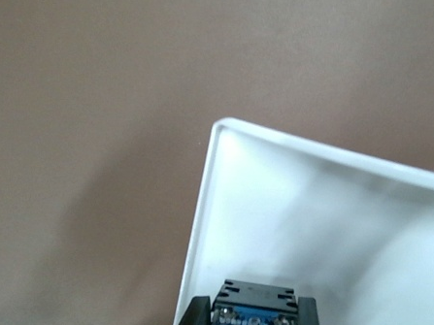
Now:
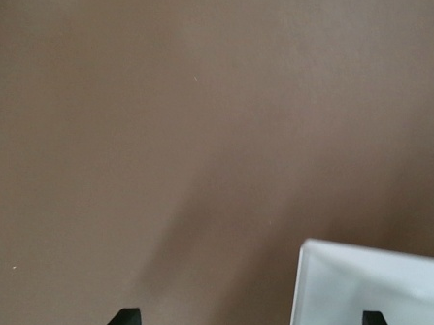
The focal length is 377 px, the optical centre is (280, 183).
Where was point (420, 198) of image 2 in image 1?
[371, 127]
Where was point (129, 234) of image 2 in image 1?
[26, 143]
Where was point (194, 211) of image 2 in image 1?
[108, 122]
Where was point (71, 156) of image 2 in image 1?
out of view
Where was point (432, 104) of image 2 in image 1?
[394, 18]
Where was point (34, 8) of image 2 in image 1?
out of view
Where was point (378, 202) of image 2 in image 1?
[323, 128]
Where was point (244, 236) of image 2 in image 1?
[165, 156]
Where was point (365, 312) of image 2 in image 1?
on the gripper
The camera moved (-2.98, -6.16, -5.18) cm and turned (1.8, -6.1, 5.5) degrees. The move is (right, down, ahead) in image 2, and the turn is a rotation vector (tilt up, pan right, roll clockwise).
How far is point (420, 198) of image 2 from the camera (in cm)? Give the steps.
Match in image 1: (371, 127)
Lens distortion: small
Corrected for the turn = (371, 127) rotated by (-1.8, 6.1, -5.5) degrees = (409, 127)
Parallax in y = 127 - 198 = -71 px
Pixels from centre = 127 - 183 = -56 px
Depth = (focal length · move down - pixels from centre · move ahead) / parallax = (377 · (-6.16) - (-56) · (-5.18)) / (-71) = (-2322.32 - 290.08) / (-71) = -2612.4 / (-71) = 36.8 cm
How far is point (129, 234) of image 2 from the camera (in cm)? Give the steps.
Match in image 1: (26, 143)
Lens distortion: small
Corrected for the turn = (26, 143) rotated by (-1.8, 6.1, -5.5) degrees = (79, 178)
Parallax in y = 178 - 234 = -56 px
Pixels from centre = 178 - 183 = -5 px
Depth = (focal length · move down - pixels from centre · move ahead) / parallax = (377 · (-6.16) - (-5) · (-5.18)) / (-56) = (-2322.32 - 25.9) / (-56) = -2348.22 / (-56) = 41.9 cm
